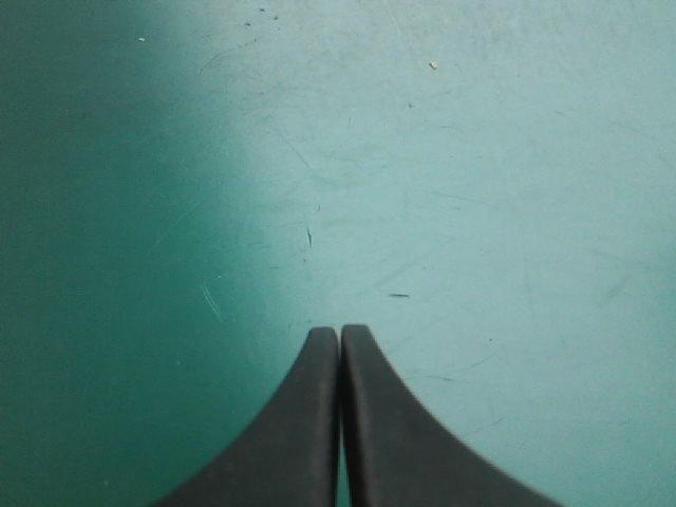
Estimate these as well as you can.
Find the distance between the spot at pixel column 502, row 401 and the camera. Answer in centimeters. The spot at pixel column 502, row 401 sits about 20.6 cm away.
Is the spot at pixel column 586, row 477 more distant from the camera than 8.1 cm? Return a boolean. True
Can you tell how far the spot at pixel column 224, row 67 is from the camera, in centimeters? That's 27.1 cm.
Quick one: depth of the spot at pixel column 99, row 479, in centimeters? 19.9 cm from the camera.
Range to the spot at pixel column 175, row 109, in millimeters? I'd estimate 262 mm.
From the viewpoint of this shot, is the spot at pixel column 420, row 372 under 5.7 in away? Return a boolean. False
